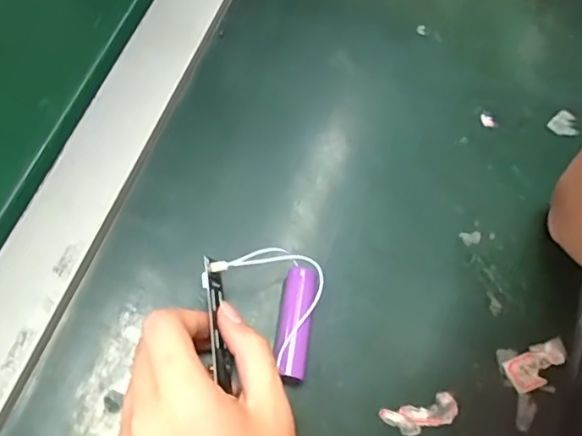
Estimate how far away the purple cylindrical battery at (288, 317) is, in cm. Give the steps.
Edges: (302, 265), (286, 384)
Physical size ~ 7.0 cm
Size in pixels = sqrt((302 - 286)**2 + (384 - 265)**2) = 120 px
Focal length ~ 550 px
Depth = focal length * physical size / size in pixels = 550 * 7.0 / 120 = 32.1 cm
